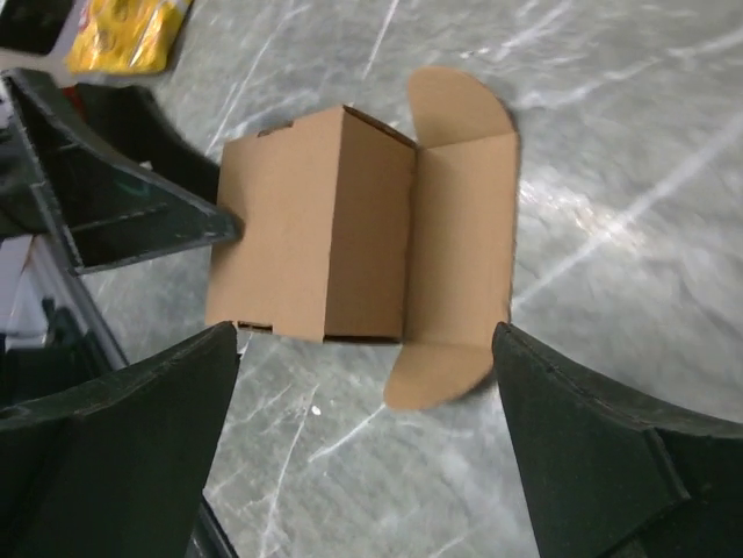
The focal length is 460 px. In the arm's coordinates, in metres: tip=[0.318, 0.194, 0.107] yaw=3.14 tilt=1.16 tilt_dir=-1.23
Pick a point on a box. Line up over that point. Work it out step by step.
Box: at (377, 237)
Where the gripper would land: (491, 339)
Offset right in the image ≈ -0.043 m
Offset up in the image ≈ 0.051 m
Image right, in the arm's axes = (cos(yaw), sin(yaw)) = (cos(3.14), sin(3.14)) = (-1.000, 0.002)
Image up, in the arm's axes = (-sin(yaw), cos(yaw)) = (-0.002, -1.000)
Move = offset right * image right + offset up * image up = -0.043 * (-1.000, 0.002) + 0.051 * (-0.002, -1.000) = (0.043, -0.051) m
Target = tip + move = (0.318, 0.194) + (0.043, -0.051) = (0.361, 0.143) m
Distance to move = sqrt(0.043^2 + (-0.051)^2) = 0.067 m
Lined up to begin with (within 0.02 m)? 0.067 >= 0.02, so no
